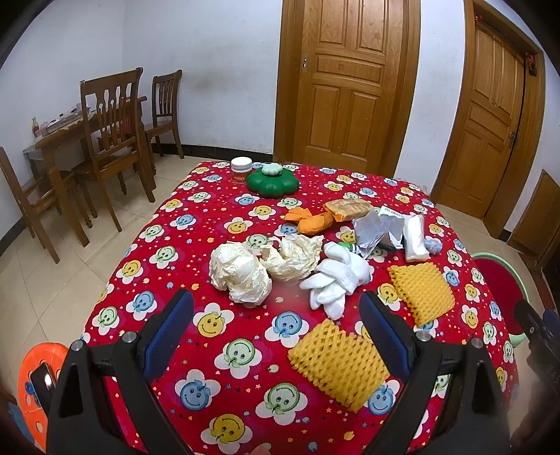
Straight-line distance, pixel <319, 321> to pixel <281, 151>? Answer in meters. About 1.66m
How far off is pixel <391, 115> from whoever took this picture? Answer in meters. About 1.32m
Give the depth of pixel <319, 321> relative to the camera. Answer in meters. About 0.20m
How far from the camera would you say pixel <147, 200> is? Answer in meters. About 1.36m
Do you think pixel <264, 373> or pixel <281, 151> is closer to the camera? Pixel <264, 373>
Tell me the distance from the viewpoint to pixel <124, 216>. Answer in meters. About 1.21m
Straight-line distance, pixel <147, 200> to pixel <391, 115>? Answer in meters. About 1.95m
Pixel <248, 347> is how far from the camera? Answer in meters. About 0.17m
